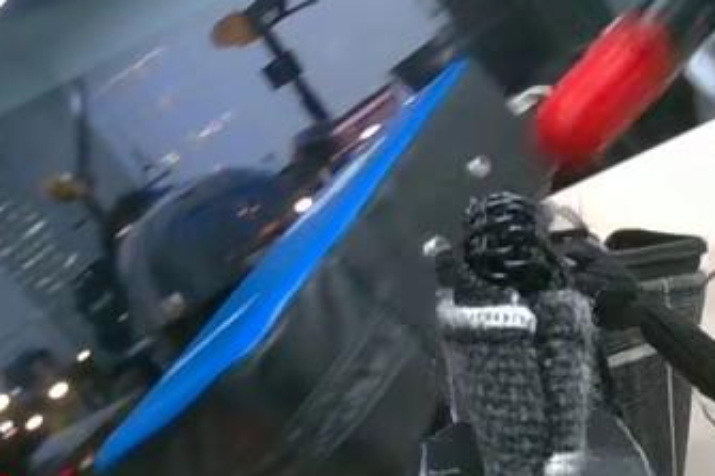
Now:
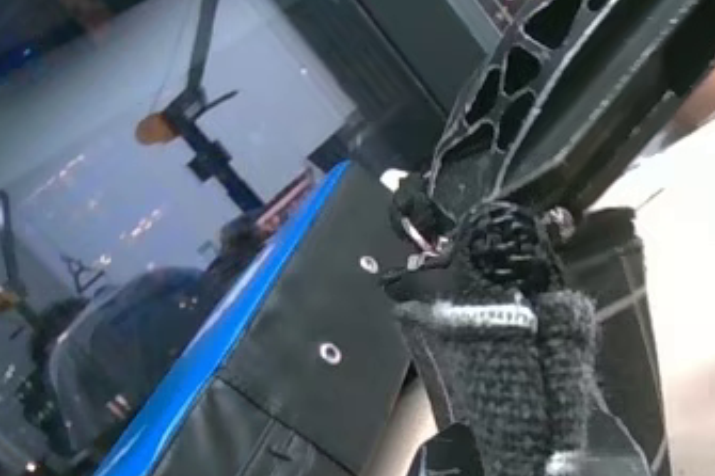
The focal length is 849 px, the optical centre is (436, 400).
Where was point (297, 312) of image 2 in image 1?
[410, 202]
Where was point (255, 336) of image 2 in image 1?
[369, 220]
